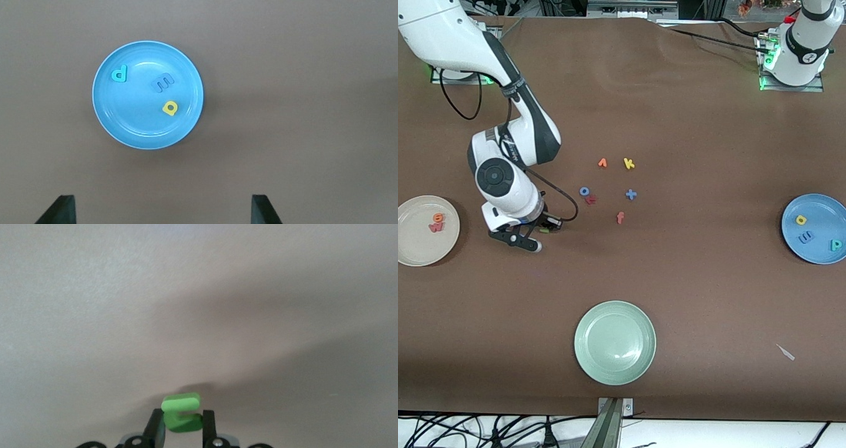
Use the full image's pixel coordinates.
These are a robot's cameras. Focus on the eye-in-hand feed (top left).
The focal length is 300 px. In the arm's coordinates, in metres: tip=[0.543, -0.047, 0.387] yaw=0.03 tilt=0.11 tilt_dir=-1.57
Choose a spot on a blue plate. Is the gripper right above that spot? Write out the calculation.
Blue plate: at (112, 119)
Where the gripper would land: (178, 81)
Error right in the image ≈ -0.122 m
Error up in the image ≈ -0.067 m
Image right, in the arm's axes = (cos(yaw), sin(yaw)) = (cos(0.03), sin(0.03)) = (1.000, 0.030)
Image up, in the arm's axes = (-sin(yaw), cos(yaw)) = (-0.030, 1.000)
Move = error right × image right + error up × image up = -0.122 × (1.000, 0.030) + (-0.067) × (-0.030, 1.000) = (-0.120, -0.071) m
Target = tip + move = (0.543, -0.047) + (-0.120, -0.071) = (0.423, -0.118) m
Distance to move = √((-0.120)² + (-0.071)²) = 0.139 m
Lined up (within 0.02 m)? 0.139 ≥ 0.02, so no
